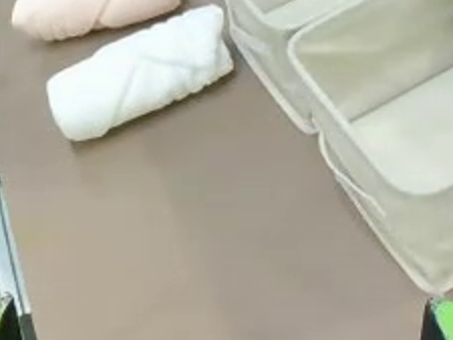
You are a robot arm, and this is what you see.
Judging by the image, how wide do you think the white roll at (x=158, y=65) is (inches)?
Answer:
Something like 3.3 in.
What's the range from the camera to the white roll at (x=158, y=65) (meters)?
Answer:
Approximately 0.792 m.
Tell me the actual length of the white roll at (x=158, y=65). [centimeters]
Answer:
Estimated 20.3 cm.
